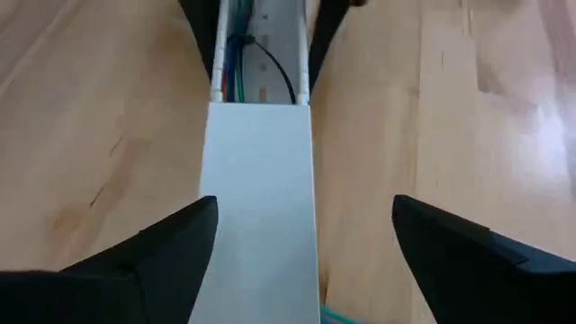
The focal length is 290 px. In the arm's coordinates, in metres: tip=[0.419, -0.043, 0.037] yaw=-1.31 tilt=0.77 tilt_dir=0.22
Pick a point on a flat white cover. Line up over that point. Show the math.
Flat white cover: pixel (261, 207)
Spot straight below the gripper: (312, 219)
Gap right in the picture ≈ -0.021 m
Gap up in the picture ≈ 0.006 m
Picture right, in the arm's axes = (cos(yaw), sin(yaw)) = (cos(-1.31), sin(-1.31)) = (0.258, -0.966)
Picture up, in the arm's axes = (-sin(yaw), cos(yaw)) = (0.966, 0.258)
Move = gap right · picture right + gap up · picture up = -0.021 · (0.258, -0.966) + 0.006 · (0.966, 0.258) = (0.000, 0.022) m
New position = tip + move = (0.419, -0.043) + (0.000, 0.022) = (0.419, -0.021) m
Distance to move = √(0.000² + 0.022²) = 0.022 m
Lined up before the move (within 0.02 m)? 0.022 ≥ 0.02, so no
